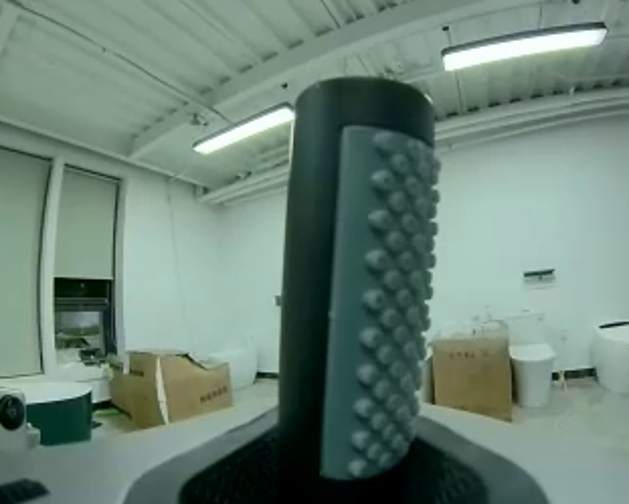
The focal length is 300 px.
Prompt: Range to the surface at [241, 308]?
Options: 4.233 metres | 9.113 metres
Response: 4.233 metres

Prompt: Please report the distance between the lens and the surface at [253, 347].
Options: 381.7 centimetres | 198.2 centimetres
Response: 381.7 centimetres

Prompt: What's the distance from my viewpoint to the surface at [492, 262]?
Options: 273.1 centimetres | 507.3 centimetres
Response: 273.1 centimetres

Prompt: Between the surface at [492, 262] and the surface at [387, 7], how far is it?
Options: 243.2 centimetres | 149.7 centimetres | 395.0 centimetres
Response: 243.2 centimetres

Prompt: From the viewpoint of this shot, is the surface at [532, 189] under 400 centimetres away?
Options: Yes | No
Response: Yes

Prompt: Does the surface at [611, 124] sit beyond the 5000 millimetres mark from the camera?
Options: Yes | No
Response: No

